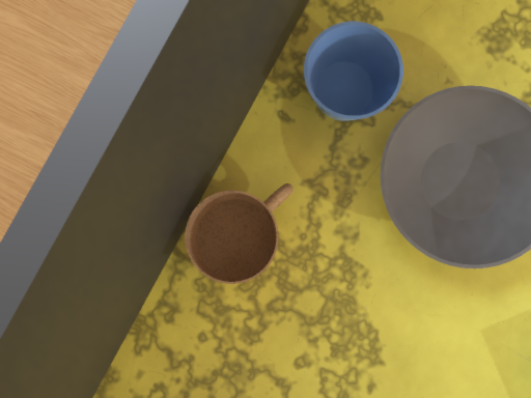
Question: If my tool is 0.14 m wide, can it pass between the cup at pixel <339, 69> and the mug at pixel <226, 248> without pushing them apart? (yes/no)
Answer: no

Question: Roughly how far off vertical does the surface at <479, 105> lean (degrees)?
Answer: 42

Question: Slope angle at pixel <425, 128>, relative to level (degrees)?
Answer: 42

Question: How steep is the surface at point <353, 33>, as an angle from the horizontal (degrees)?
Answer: 80

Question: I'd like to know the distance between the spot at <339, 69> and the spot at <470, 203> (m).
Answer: 0.18

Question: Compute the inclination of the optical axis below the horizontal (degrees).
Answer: 86

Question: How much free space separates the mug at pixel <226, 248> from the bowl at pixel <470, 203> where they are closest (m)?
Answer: 0.08

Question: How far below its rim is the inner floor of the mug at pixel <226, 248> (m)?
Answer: 0.07

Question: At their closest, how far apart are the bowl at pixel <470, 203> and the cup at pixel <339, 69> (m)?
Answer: 0.02

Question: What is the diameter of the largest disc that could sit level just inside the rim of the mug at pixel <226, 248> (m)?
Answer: 0.08

